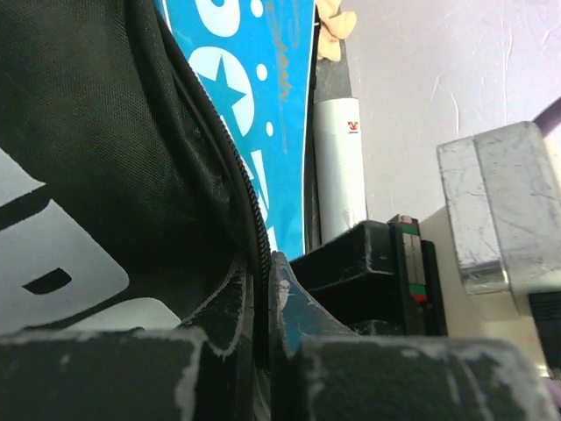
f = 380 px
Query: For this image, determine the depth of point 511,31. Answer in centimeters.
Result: 57.2 centimeters.
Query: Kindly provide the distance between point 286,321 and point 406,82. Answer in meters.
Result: 0.666 meters.
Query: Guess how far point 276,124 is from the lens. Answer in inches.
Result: 17.5 inches.
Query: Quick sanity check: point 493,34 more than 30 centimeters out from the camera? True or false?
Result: True.
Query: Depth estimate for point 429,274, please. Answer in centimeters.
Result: 14.4 centimeters.
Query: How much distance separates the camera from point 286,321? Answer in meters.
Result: 0.081 meters.
